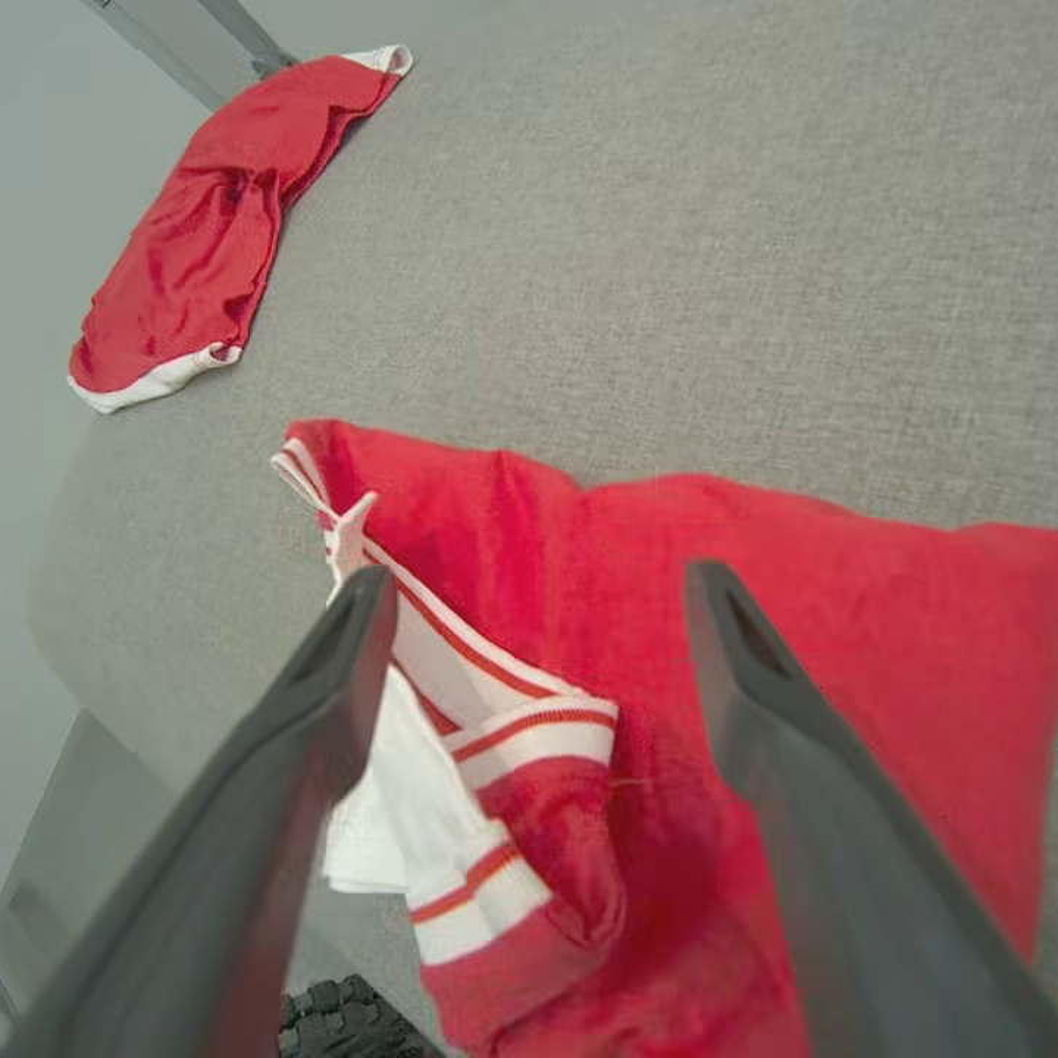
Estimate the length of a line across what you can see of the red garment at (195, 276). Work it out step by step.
Physical span ≈ 27.5 cm
Edges: (117, 407), (328, 58)
Apparent span = sqrt((328 - 117)^2 + (407 - 58)^2) = 408 px
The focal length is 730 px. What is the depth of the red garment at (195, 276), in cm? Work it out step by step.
Distance from the camera = focal length * physical span / apparent span = 730 * 27.5 / 408 = 49.2 cm
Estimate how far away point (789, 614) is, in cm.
16.7
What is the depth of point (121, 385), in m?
0.52
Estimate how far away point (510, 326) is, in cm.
28.9
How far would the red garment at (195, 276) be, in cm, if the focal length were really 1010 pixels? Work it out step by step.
Distance from the camera = focal length * physical span / apparent span = 1010 * 27.5 / 408 = 68.1 cm
